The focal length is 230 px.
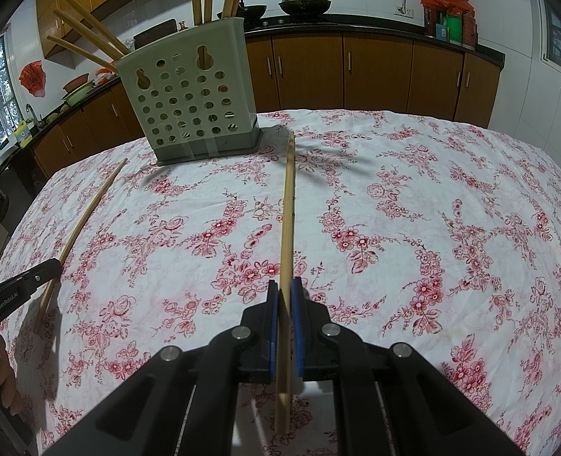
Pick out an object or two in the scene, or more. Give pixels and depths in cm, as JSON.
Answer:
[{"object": "tablecloth", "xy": [436, 211], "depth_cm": 16.0}, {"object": "pale green perforated utensil holder", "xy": [187, 98], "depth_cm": 18.9}]

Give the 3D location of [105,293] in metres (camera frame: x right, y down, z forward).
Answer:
(-0.141, 0.052, 0.141)

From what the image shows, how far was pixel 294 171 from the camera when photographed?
0.208m

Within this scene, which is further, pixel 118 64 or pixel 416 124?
pixel 416 124

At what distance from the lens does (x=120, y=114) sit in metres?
1.225

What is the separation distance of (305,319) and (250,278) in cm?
6.0

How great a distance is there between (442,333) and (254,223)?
0.485 feet

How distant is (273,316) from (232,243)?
8.0cm

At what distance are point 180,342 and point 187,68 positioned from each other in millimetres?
222

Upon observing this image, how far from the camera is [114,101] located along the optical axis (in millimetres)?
1141

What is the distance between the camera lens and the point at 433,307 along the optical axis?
0.110 metres

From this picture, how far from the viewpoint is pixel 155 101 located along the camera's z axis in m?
0.189

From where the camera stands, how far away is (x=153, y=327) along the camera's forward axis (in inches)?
4.84

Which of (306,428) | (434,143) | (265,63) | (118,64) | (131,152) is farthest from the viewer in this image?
(265,63)

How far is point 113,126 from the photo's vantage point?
1294 mm

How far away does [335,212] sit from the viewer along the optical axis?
6.68 inches

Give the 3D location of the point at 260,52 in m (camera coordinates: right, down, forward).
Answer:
(-0.114, -0.959, 0.992)

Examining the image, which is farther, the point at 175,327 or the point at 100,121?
the point at 100,121
